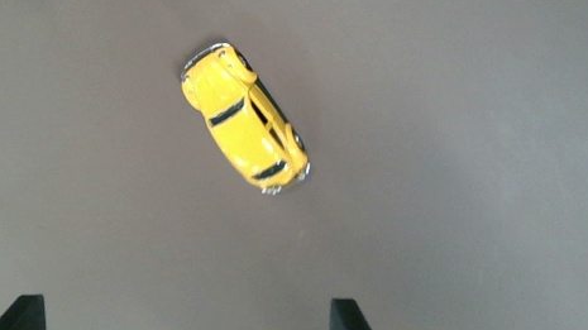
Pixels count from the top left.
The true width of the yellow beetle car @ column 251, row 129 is 1.9 in.
